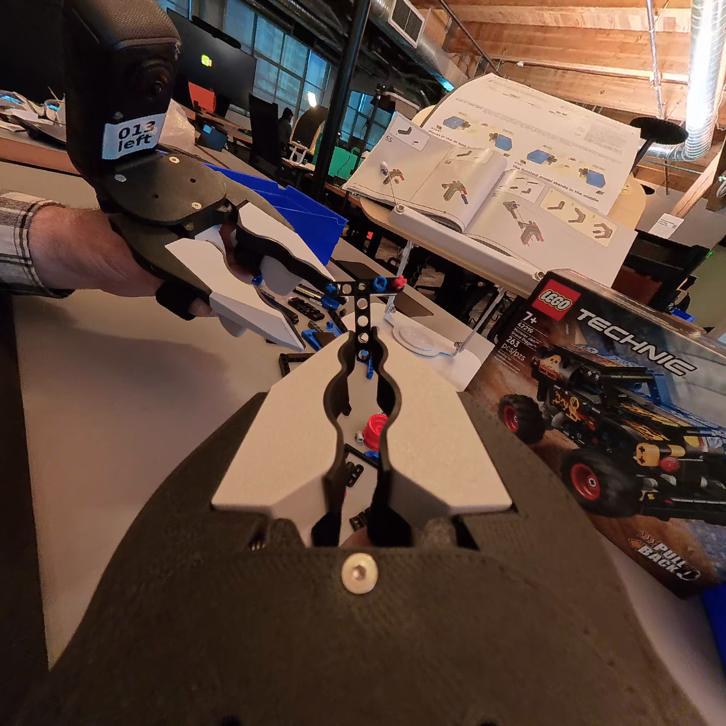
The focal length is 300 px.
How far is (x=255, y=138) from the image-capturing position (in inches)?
96.42

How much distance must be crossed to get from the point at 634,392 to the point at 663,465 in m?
0.07

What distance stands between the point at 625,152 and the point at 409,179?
0.31 meters

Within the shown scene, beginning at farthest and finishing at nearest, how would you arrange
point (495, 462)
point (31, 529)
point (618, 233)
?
point (618, 233) > point (31, 529) > point (495, 462)

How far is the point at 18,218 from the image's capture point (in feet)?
0.69

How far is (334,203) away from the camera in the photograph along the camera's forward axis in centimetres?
253.6

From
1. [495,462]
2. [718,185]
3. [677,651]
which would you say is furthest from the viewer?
[718,185]

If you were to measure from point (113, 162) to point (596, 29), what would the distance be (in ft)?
22.09

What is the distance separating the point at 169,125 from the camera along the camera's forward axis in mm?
766

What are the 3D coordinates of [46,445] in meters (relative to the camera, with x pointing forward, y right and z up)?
(0.194, -0.201, -0.052)

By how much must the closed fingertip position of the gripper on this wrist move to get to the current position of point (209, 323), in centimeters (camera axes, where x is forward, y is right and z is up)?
(20.3, -18.0, 3.2)

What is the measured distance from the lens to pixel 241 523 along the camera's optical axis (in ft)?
0.20

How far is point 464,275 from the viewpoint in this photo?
2.25 meters

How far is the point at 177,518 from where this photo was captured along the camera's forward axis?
6.0 centimetres

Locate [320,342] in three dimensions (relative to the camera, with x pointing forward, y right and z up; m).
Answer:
(0.391, -0.055, 0.027)

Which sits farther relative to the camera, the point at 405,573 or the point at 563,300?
the point at 563,300

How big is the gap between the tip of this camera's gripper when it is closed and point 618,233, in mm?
419

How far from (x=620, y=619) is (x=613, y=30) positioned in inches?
264.73

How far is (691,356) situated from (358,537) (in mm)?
286

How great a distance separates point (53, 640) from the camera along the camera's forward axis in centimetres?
13.4

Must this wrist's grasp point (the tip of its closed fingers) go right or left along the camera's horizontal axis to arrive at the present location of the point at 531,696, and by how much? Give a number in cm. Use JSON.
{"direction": "right", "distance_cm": 2.1}

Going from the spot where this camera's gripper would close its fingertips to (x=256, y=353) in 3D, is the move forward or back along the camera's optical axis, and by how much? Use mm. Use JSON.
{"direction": "forward", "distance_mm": 190}

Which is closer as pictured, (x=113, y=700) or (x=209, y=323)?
(x=113, y=700)

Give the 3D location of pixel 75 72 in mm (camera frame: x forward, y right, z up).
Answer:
(143, -135, 137)

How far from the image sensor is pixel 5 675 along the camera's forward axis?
11.4 cm

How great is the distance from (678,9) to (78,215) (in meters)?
5.46

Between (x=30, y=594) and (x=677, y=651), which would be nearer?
(x=30, y=594)
